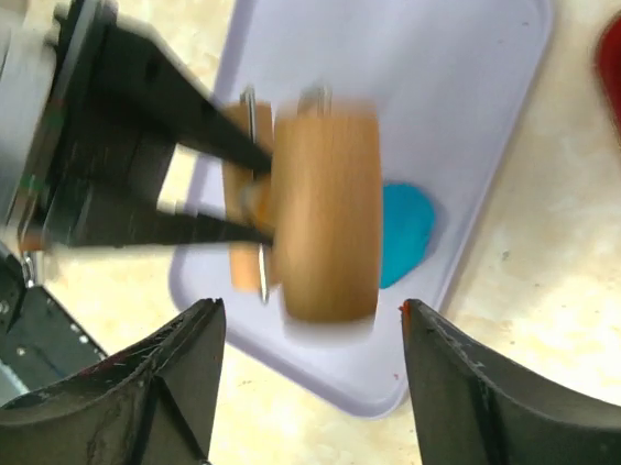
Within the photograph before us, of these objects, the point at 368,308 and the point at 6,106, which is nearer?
the point at 6,106

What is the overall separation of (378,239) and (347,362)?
23.8 centimetres

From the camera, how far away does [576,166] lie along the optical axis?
0.895 ft

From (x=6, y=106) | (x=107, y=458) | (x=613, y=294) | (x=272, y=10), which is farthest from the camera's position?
(x=272, y=10)

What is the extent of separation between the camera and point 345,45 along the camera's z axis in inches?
13.11

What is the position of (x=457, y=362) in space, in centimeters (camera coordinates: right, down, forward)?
(2.9, 2.6, 9.2)

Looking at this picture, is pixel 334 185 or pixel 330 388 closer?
pixel 334 185

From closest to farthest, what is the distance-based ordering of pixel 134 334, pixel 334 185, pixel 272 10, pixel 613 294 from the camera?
1. pixel 334 185
2. pixel 613 294
3. pixel 272 10
4. pixel 134 334

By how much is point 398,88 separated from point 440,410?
0.849 feet

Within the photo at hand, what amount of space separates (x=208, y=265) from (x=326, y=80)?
0.590ft

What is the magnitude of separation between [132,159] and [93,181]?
0.079ft

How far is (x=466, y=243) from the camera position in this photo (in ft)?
1.005

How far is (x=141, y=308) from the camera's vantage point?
1.482 feet

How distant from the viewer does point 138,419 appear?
0.256ft

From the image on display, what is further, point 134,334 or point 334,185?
point 134,334

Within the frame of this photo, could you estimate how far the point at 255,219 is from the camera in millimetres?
207

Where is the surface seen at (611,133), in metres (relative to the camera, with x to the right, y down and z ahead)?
(0.171, -0.056, 0.264)

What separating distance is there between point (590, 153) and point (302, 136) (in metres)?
0.217

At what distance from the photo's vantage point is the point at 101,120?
15.4 centimetres

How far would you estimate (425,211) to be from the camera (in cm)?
30.6

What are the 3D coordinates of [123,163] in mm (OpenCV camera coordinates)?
(-67, -25, 174)

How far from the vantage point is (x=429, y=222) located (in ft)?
1.003
